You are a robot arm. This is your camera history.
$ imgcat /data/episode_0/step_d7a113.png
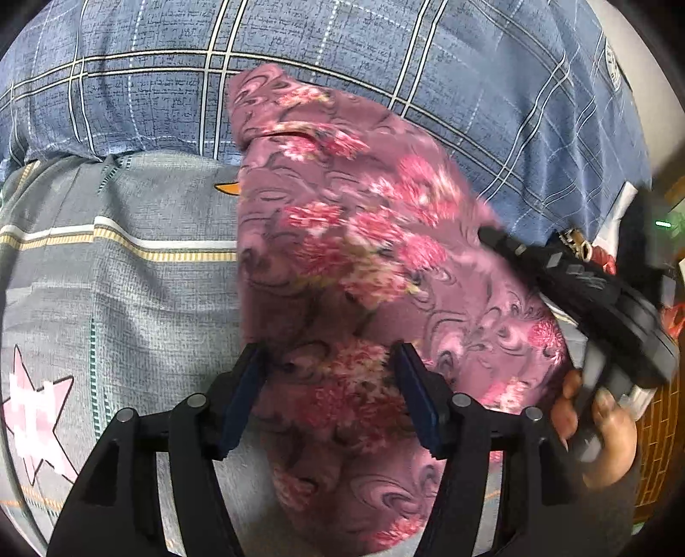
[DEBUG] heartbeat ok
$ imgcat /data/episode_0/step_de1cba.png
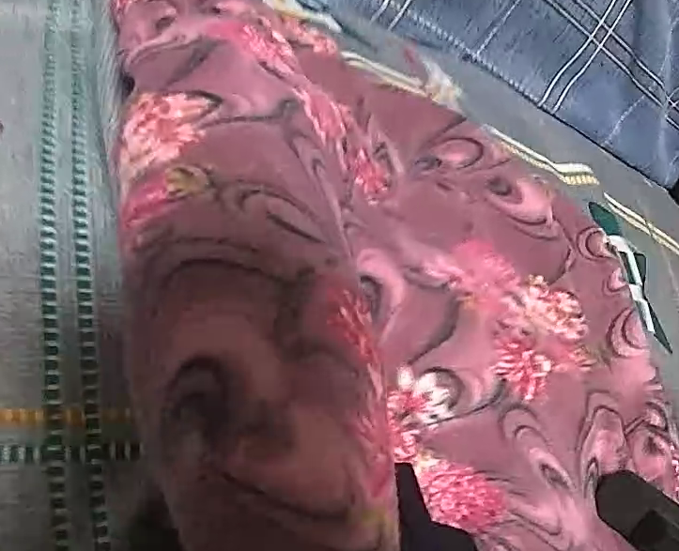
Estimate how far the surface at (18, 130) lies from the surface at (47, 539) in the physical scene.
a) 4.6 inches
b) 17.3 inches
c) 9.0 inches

a

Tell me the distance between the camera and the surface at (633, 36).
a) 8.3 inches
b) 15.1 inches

b

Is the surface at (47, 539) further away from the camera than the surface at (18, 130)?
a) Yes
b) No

b

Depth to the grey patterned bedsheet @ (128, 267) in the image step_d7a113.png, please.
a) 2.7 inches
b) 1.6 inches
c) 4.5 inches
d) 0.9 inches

c

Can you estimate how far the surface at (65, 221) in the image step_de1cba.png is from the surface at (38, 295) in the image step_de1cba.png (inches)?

1.0 inches

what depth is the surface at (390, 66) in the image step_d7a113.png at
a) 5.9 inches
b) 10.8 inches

a

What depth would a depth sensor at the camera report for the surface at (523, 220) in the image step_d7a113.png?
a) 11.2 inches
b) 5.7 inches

a

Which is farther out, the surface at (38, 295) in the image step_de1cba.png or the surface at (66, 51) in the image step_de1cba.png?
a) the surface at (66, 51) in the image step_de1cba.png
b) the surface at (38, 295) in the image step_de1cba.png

a

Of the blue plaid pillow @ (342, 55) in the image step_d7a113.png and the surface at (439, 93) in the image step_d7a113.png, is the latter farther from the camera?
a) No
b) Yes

b

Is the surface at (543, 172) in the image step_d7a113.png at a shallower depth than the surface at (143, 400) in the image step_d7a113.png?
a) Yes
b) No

b

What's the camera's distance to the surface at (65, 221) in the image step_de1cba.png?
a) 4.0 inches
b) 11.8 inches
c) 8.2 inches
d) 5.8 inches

d

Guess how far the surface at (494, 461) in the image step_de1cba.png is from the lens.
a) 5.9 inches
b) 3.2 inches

a

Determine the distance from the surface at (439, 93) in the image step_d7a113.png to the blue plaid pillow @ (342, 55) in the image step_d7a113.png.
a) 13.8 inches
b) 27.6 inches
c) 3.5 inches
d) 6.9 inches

c

